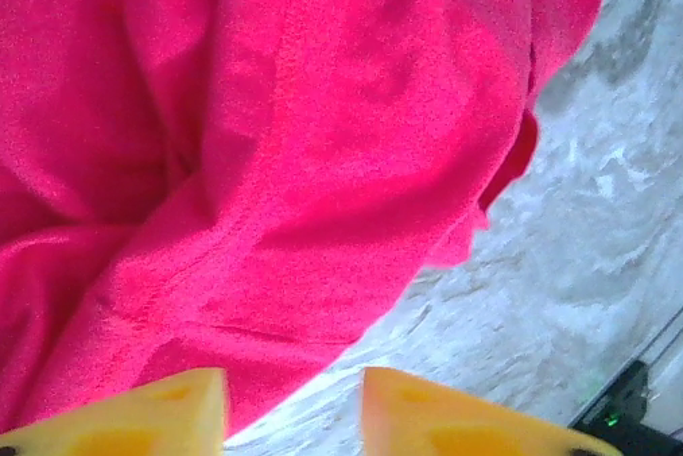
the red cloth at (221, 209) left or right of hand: Left.
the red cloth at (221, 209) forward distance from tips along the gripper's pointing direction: 79 mm.
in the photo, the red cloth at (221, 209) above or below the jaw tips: Above.
